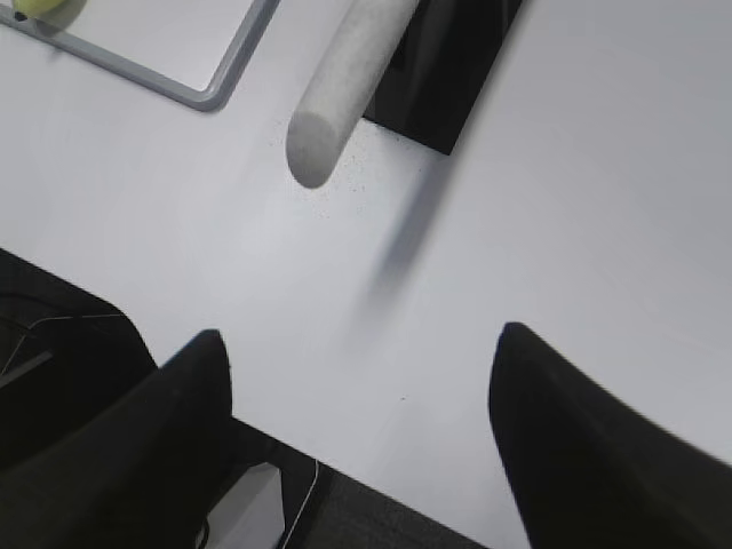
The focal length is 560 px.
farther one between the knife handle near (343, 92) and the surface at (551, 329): surface at (551, 329)
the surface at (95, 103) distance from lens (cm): 33.4
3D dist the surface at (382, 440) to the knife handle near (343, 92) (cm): 20.0
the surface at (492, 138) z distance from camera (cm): 32.8
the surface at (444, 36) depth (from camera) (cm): 29.1
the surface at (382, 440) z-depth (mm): 307
